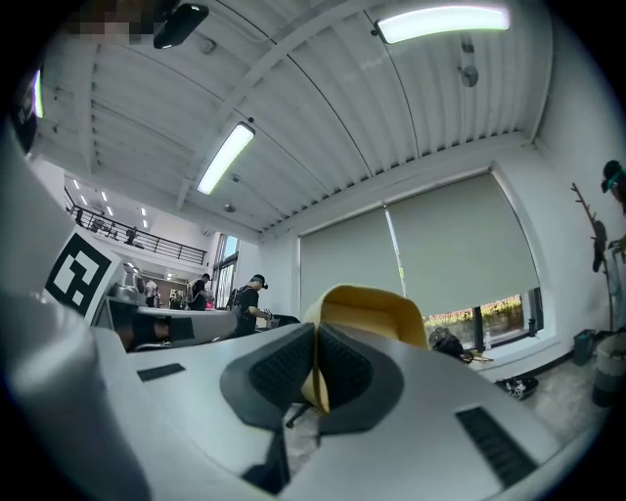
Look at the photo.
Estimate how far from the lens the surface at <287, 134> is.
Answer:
About 1.40 m.
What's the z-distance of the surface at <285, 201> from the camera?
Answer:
About 2.50 m.
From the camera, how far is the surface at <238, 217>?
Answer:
About 2.86 m.
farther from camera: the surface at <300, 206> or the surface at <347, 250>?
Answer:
The surface at <300, 206>.
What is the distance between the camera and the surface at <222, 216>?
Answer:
About 2.76 m.
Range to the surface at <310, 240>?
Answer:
About 2.82 m.
